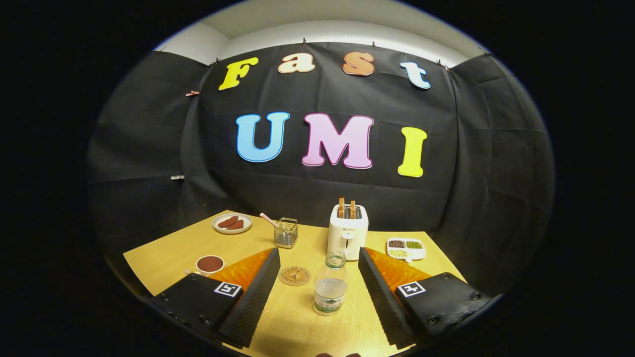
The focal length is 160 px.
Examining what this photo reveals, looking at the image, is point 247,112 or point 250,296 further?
point 247,112

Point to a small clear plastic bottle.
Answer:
[329,283]

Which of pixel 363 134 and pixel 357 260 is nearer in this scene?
pixel 357 260

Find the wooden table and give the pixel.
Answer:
[163, 252]

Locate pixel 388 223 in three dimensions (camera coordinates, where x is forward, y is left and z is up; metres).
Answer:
(0.824, -0.366, -0.246)

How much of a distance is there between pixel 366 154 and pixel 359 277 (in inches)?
24.48

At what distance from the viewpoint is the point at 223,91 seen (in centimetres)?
77.9

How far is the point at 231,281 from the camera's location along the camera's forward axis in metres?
0.074

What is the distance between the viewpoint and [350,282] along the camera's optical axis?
0.379 meters

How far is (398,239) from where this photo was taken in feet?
1.986

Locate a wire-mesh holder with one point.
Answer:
[285,232]

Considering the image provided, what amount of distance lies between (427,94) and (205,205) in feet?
5.671

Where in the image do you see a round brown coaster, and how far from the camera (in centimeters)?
(294, 276), 39.5 centimeters

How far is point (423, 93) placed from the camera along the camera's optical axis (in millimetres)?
693

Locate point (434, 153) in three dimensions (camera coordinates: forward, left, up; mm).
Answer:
(749, -643, 204)

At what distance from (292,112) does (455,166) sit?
3.371 feet

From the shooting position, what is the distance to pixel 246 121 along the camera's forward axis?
79.6 cm

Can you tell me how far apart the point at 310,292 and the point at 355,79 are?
43.26 inches

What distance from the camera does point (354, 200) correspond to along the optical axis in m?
0.802

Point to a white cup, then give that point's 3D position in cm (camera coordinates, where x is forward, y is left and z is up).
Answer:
(210, 264), at (29.6, 29.0, -23.7)

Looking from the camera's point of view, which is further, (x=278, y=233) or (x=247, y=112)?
(x=247, y=112)

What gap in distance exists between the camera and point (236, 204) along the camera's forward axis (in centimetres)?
93.4

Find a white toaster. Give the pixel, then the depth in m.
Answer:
[348, 232], 0.465 m
